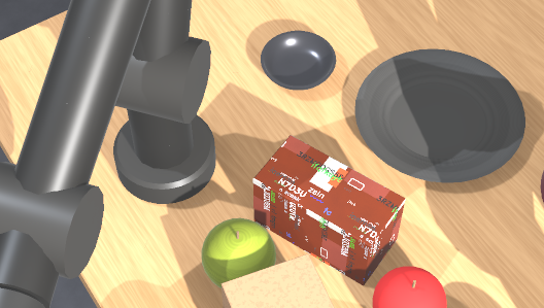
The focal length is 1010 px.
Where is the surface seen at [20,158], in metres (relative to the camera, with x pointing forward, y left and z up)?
(0.818, 0.206, -0.003)

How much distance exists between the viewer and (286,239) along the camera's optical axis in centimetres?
99.8

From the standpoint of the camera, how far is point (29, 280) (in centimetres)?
78.0

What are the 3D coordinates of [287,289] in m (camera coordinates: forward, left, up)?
(0.883, -0.014, -0.119)

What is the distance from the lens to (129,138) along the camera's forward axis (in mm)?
1028

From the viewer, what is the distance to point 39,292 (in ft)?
2.573

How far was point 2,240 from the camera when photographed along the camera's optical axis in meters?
0.795

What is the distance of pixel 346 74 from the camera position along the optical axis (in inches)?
44.20

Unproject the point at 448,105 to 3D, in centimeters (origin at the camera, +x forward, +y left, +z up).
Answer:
(109.3, -18.9, 5.2)

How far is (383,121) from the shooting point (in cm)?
107.7

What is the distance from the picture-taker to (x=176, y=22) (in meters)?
0.879

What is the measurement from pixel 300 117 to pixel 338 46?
11.0cm

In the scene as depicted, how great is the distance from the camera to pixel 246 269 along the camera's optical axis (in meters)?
0.921

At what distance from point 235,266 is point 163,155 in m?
0.142
